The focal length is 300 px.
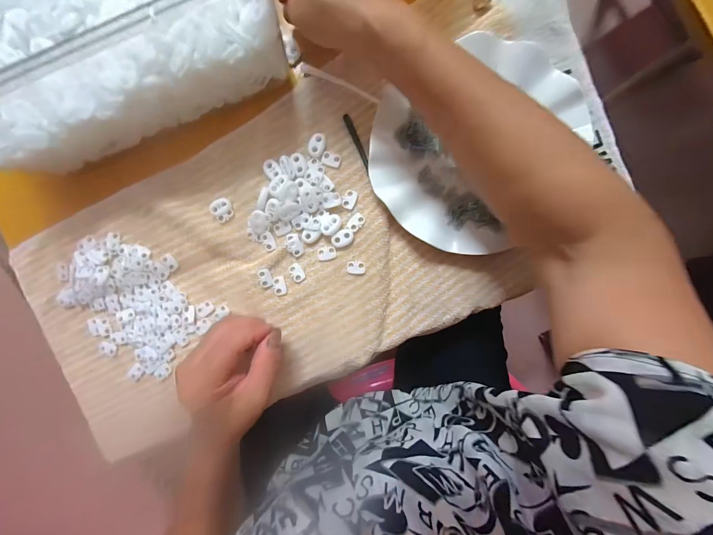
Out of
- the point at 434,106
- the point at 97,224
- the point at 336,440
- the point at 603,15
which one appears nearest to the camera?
the point at 434,106

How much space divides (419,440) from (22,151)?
405mm

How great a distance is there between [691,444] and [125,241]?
0.430 m

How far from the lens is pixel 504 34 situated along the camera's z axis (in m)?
0.278

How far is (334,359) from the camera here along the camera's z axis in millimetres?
307

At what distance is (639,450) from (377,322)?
0.196 metres

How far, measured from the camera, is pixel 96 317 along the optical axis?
12.42 inches

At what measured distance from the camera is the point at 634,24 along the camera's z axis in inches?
25.14

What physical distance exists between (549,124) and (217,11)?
23.6cm

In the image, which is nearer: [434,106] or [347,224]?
[434,106]

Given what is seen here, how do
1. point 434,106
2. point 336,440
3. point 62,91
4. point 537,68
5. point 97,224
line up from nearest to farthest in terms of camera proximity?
1. point 434,106
2. point 62,91
3. point 537,68
4. point 97,224
5. point 336,440

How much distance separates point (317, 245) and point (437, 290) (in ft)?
0.412

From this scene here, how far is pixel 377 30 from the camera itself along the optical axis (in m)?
0.193

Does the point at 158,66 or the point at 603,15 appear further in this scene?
the point at 603,15

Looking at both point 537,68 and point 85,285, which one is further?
point 85,285

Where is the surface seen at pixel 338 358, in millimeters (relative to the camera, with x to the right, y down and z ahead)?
(-18, 92, 306)

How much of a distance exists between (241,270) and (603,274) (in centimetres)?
29.7

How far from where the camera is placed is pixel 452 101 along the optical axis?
0.192m

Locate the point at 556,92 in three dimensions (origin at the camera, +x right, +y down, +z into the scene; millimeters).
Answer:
(170, -150, 258)

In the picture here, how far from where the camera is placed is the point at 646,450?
0.423 ft

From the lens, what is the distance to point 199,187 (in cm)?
30.3

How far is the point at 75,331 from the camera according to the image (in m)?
0.322

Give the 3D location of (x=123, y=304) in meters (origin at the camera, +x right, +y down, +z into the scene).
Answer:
(-0.243, 0.039, 0.314)
